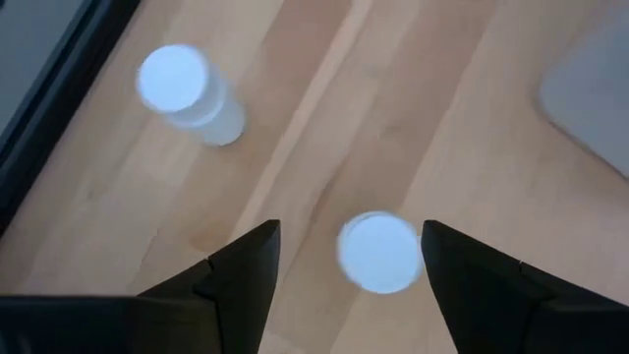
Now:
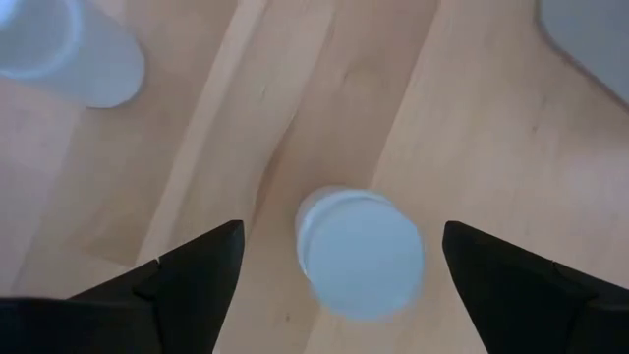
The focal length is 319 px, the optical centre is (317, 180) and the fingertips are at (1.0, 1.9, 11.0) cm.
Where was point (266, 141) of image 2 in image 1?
[323, 175]
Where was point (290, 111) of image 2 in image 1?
[342, 155]
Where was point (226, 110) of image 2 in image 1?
[297, 152]
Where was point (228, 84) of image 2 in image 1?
[300, 133]
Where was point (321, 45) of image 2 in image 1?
[369, 109]
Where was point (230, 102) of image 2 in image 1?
[300, 146]
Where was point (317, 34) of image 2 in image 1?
[366, 102]
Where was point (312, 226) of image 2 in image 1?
[348, 238]
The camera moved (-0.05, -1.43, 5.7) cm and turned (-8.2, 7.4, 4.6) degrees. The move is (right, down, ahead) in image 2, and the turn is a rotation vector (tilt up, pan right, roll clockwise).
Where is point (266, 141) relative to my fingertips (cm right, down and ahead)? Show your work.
In image 1: (323, 175)
Lens distortion: small
Without the rotation = (323, 175) rotated by (8.2, -7.4, -4.6) degrees = (279, 130)
Disparity in x = 279 - 266 = 13 px
Pixels from centre = 279 - 317 = -38 px
Depth = (focal length × move right - pixels from centre × move ahead) / disparity = (319 × (-0.05) - (-38) × 5.7) / 13 = (-15.95 - (-216.6)) / 13 = 200.65 / 13 = 15.4 cm
Right of the camera = (x - centre x) × depth / focal length = (266 - 317) × 15.4 / 319 = -2.5 cm
Down from the camera = (y - centre y) × depth / focal length = (141 - 180) × 15.4 / 319 = -1.9 cm
Offset = (right, down, depth) - fingertips = (-2.5, -1.9, 15.4) - (1.0, 1.9, 11.0) = (-3.5, -3.8, 4.4) cm
Between the fingers? no
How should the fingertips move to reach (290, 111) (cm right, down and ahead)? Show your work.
In image 1: (342, 155)
Lens distortion: small
Without the rotation = (342, 155) rotated by (8.2, -7.4, -4.6) degrees = (297, 108)
Disparity in x = 297 - 290 = 7 px, too small to triangulate
Depth by eye ≈ 16.4 cm
Right of the camera = (x - centre x) × depth / focal length = (290 - 317) × 16.4 / 319 = -1.4 cm
Down from the camera = (y - centre y) × depth / focal length = (111 - 180) × 16.4 / 319 = -3.5 cm
Offset = (right, down, depth) - fingertips = (-1.4, -3.5, 16.4) - (1.0, 1.9, 11.0) = (-2.4, -5.4, 5.4) cm
Between the fingers? no
